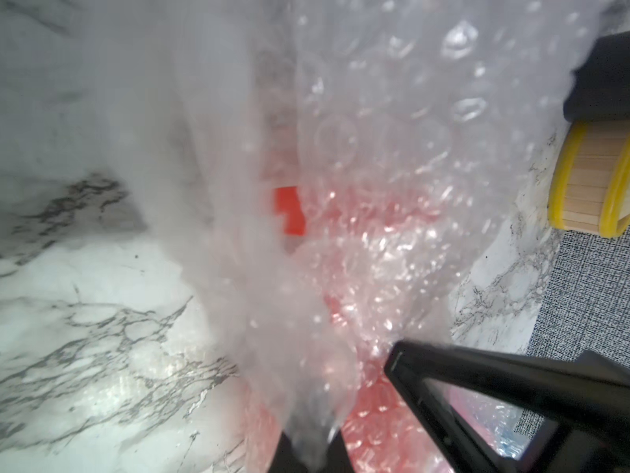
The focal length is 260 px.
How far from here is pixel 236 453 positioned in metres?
0.16

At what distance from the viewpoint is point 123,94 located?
8.8 centimetres

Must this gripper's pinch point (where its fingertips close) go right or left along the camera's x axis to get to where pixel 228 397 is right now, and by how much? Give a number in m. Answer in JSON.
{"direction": "left", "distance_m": 0.045}

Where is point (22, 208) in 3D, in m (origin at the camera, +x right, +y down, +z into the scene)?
(-0.093, -0.008, 0.080)

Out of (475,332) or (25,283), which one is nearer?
(25,283)

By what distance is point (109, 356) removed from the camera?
0.343ft

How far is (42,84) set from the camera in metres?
0.08

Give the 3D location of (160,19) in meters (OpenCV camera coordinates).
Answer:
(-0.052, -0.068, 0.089)

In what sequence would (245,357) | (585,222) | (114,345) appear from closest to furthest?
(114,345), (245,357), (585,222)

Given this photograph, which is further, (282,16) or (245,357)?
(245,357)

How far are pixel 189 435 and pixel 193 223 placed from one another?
0.353 feet

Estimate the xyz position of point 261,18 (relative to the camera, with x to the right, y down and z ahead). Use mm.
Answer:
(-22, -81, 105)

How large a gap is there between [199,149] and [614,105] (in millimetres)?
417

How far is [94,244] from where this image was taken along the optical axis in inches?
3.66

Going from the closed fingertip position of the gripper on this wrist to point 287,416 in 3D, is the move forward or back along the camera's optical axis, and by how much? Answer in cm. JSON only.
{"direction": "forward", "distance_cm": 4.8}

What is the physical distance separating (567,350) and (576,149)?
404 millimetres

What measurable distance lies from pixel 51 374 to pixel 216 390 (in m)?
0.07

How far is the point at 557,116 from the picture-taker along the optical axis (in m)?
0.31

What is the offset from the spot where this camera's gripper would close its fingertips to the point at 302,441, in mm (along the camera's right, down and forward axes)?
(0, -4, -29)

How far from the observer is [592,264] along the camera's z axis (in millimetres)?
484

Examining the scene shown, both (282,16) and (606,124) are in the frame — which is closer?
(282,16)

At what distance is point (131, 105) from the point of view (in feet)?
0.29

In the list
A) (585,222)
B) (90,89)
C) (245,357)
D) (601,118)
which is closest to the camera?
(90,89)

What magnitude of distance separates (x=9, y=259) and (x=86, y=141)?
43 millimetres

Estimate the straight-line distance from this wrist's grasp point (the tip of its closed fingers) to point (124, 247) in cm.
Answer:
8.5

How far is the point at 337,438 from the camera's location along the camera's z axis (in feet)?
0.22

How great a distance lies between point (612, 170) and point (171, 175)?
44.5 cm
